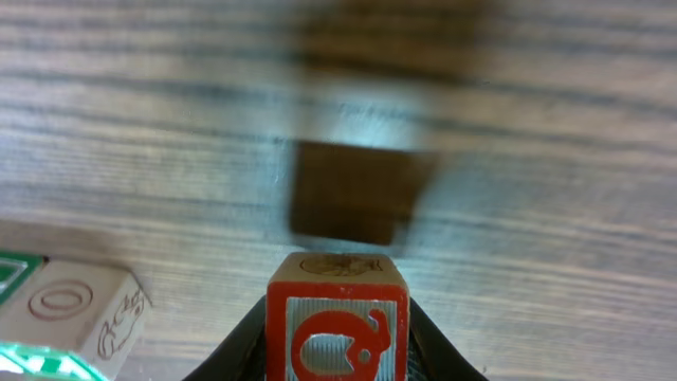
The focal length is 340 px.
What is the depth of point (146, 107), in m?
0.08
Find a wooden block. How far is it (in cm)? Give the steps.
Position in the image: (336, 297)
Edge pixels: (267, 316), (408, 316)
Size in pixels = 408 - 267 = 141 px
Physical size ≈ 3.0 cm
Distance = focal length · physical size / size in pixels = 340 · 3.0 / 141 = 7.2 cm
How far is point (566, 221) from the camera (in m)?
0.09
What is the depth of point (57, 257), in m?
0.12
